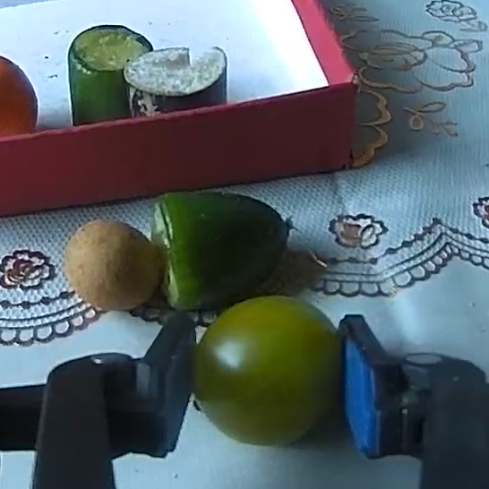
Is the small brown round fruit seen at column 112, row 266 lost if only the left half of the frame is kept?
no

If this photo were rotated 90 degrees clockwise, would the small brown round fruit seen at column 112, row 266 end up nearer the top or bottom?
top

